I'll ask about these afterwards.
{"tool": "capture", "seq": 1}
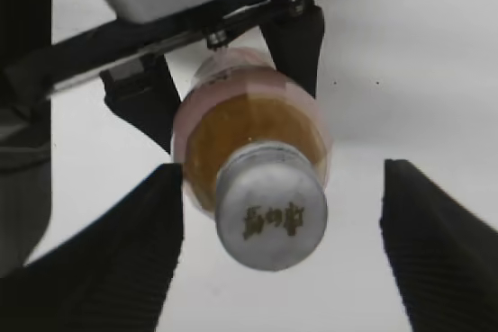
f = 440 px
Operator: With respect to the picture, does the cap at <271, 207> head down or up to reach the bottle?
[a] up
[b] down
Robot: [a] up
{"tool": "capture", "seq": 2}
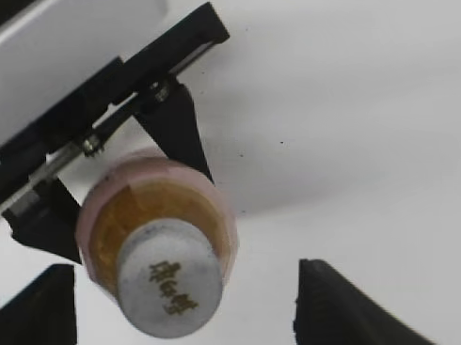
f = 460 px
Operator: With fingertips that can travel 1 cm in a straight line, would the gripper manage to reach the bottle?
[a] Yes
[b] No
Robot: [b] No
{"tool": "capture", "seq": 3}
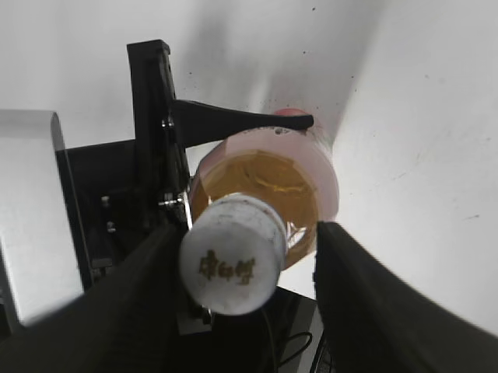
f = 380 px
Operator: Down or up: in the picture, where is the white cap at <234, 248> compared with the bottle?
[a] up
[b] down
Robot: [b] down
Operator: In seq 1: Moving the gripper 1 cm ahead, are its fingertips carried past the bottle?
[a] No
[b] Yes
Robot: [a] No
